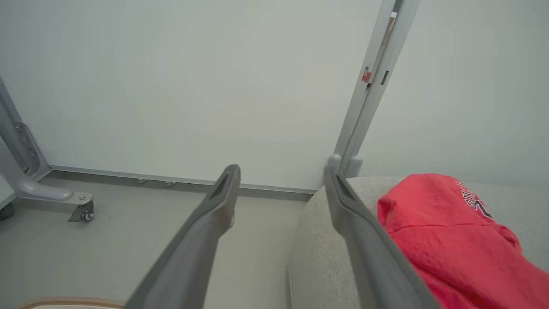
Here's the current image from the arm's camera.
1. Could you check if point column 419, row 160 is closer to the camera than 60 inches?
yes
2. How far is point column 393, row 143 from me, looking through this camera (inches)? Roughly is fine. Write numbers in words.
twenty-five inches
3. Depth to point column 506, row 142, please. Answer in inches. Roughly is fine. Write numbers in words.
twenty-five inches
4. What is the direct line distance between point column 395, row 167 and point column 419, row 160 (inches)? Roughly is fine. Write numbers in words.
three inches
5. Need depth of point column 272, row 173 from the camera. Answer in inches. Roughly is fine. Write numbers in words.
twenty-eight inches
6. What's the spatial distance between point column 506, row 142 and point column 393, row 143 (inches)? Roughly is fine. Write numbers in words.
fifteen inches
